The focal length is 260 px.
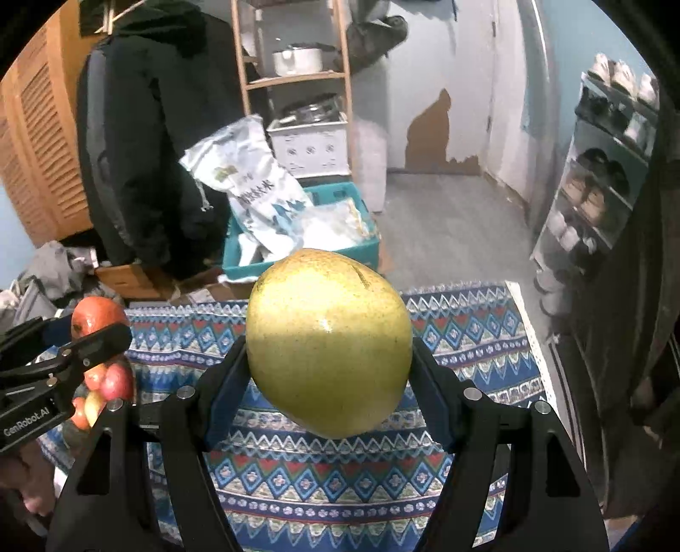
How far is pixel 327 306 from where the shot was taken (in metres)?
0.082

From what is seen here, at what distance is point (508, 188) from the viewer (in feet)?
4.417

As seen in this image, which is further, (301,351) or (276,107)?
(276,107)

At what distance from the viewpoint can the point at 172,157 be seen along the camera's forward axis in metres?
0.523

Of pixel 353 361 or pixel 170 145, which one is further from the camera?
pixel 170 145

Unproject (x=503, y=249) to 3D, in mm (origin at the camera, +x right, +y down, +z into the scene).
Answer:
(817, -122, 1030)

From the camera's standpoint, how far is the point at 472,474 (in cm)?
4.0

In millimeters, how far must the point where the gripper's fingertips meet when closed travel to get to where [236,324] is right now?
326

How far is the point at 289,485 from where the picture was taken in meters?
0.250

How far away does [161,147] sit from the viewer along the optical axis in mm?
484

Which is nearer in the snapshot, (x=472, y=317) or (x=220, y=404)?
(x=220, y=404)

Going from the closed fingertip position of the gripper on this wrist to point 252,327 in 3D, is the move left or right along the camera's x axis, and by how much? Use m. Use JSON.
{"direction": "left", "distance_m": 0.029}

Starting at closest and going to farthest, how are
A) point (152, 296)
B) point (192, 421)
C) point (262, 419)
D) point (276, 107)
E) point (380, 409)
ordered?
1. point (192, 421)
2. point (380, 409)
3. point (262, 419)
4. point (276, 107)
5. point (152, 296)

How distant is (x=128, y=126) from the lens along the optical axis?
404 millimetres

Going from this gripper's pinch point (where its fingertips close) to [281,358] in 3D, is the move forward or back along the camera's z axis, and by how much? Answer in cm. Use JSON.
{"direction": "back", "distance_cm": 4.7}

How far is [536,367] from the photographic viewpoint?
0.945 ft

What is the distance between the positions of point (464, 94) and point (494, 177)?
0.599m

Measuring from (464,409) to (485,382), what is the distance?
332 millimetres

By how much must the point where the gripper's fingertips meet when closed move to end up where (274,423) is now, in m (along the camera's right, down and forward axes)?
(-0.076, 0.168, 0.185)

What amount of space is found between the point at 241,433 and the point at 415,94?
5.491 ft

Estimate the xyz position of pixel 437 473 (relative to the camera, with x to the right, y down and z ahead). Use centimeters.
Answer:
(13.7, 25.2, 24.0)

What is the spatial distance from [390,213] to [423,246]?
0.928 ft

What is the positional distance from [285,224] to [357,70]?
59.8 centimetres

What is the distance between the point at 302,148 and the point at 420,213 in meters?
0.788

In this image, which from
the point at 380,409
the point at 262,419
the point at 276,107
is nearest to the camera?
the point at 380,409

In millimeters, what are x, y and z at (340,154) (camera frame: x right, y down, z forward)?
(32, -347, 699)

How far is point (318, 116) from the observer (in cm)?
72.4
